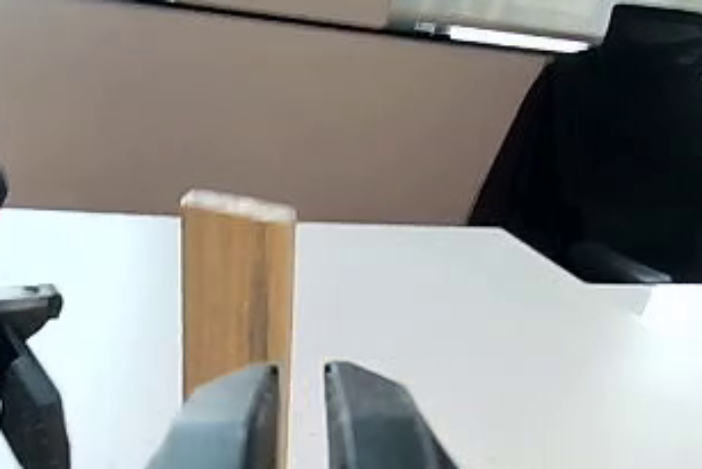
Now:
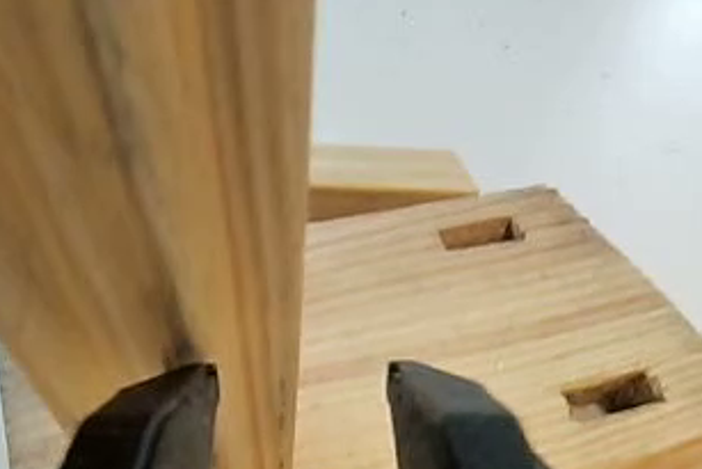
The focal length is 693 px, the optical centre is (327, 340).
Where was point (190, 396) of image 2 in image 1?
on the gripper
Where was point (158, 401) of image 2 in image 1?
on the gripper
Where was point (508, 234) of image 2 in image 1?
out of view
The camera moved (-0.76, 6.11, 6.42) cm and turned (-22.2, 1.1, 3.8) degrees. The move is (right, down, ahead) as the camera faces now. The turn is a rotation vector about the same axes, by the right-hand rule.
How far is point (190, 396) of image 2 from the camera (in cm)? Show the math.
In image 1: it moves with the camera, so can't triangulate
Depth ≈ 8.5 cm
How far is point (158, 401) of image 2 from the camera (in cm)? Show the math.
In image 1: it moves with the camera, so can't triangulate
Depth ≈ 8.1 cm
